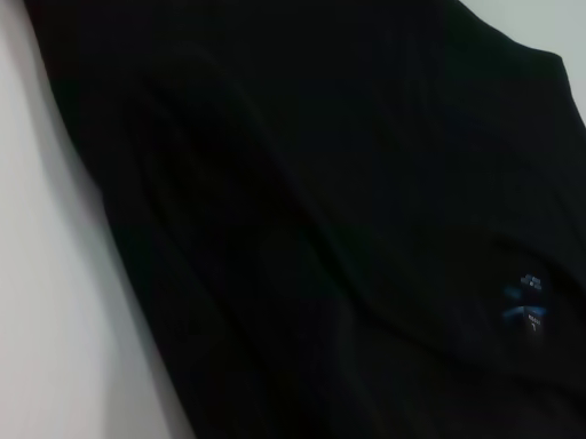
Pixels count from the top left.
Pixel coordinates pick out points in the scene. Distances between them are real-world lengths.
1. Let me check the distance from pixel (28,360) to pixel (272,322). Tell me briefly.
Best guess: 79 millimetres.
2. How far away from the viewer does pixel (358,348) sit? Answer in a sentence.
The depth is 264 millimetres.
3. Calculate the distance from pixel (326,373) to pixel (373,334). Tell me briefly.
Straight line: 56 millimetres.
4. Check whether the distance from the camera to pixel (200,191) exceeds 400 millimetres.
no
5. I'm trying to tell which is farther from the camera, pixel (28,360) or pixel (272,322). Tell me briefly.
Pixel (272,322), I'd say.
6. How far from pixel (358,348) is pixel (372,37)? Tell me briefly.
About 229 millimetres, straight-line.
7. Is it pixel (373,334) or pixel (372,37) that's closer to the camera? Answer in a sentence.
Pixel (373,334) is nearer the lens.
